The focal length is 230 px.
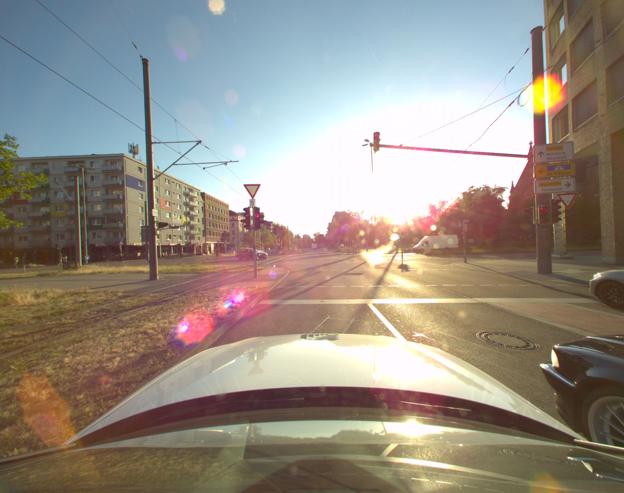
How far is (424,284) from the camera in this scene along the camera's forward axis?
886cm

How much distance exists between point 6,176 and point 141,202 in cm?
5259

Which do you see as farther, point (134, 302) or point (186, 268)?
point (186, 268)

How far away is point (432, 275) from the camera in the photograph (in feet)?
37.5

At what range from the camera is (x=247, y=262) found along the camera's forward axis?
79.8ft

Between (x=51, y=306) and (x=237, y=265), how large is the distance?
1364 centimetres

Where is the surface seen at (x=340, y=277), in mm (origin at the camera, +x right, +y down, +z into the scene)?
(1165, 1541, 11229)

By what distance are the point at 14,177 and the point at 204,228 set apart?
76.2m

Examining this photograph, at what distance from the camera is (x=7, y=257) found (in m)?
48.1

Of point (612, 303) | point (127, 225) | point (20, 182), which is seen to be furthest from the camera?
point (127, 225)

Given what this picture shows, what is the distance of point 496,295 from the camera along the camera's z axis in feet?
22.7

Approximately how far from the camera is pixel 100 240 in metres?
46.2

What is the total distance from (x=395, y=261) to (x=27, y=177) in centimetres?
2146

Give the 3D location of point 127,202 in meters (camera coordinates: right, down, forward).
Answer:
(-37.88, -8.45, 46.88)

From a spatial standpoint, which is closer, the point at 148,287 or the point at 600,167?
the point at 148,287

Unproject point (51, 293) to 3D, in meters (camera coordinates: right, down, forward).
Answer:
(-9.45, 1.69, 8.34)

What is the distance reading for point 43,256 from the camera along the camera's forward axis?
1890 inches

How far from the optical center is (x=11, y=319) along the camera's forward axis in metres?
5.70

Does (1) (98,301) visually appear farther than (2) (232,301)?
Yes

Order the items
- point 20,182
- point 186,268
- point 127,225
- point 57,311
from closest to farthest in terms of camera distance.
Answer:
point 57,311, point 20,182, point 186,268, point 127,225

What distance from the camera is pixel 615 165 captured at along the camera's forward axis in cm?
1224

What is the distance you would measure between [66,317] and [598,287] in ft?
43.7

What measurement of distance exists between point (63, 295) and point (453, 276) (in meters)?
15.8
